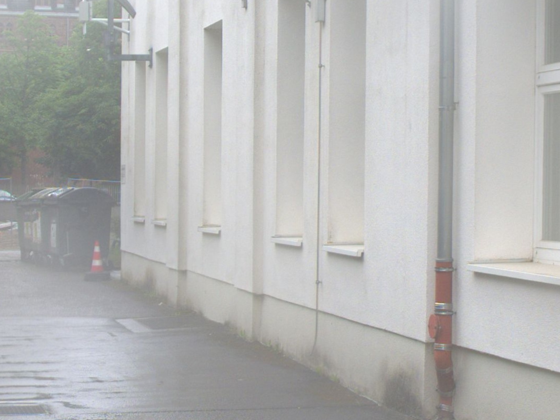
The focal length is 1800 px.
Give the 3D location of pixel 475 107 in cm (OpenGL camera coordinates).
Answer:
(127, 66, -1172)

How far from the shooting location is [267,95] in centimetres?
1725

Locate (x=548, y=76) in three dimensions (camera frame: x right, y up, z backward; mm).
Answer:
(1714, 850, -11556)

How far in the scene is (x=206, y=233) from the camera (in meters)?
21.4

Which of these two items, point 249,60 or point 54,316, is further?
point 54,316

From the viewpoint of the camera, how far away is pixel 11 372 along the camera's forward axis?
1546 centimetres

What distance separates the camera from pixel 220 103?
20.5 meters

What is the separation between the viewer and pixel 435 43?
482 inches

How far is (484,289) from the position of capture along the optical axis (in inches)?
454

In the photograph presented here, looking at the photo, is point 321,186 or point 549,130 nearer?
point 549,130

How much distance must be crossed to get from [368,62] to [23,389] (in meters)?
3.81

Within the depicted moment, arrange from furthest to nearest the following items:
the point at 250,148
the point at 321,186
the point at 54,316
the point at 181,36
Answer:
the point at 181,36 > the point at 54,316 > the point at 250,148 > the point at 321,186

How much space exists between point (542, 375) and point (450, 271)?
1.59m

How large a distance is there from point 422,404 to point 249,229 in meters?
6.38

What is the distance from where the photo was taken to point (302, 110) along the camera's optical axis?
16672 mm

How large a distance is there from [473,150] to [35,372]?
17.6 feet

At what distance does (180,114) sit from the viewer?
24.3m

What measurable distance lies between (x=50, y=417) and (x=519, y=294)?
11.5 feet

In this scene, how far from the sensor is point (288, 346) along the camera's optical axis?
16.7 m

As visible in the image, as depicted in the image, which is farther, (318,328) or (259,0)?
(259,0)

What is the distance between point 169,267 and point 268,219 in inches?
284

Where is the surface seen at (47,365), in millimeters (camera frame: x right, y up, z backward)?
(-2050, -1360, -15815)

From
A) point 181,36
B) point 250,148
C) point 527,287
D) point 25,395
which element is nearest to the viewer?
point 527,287
